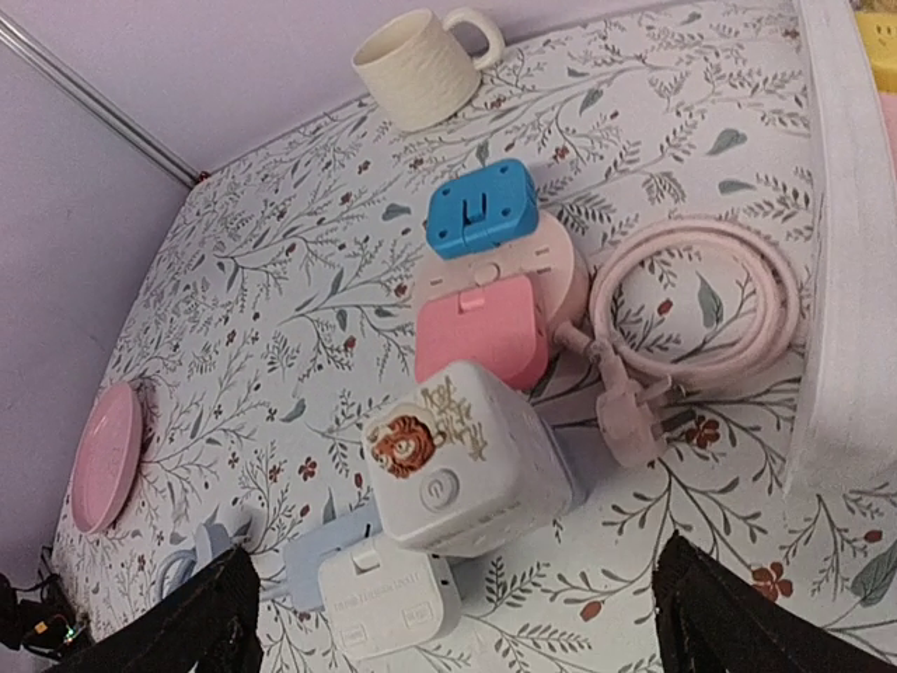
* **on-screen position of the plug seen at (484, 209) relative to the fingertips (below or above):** Above
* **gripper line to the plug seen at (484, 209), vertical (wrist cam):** 1.5 inches up
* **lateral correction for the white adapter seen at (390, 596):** Left
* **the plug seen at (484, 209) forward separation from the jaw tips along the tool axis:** 8.2 inches
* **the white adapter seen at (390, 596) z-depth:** 7.3 inches
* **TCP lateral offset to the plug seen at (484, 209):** 0.7 inches right
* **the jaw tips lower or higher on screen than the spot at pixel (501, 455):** Lower
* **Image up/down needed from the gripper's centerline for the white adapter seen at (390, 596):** Down
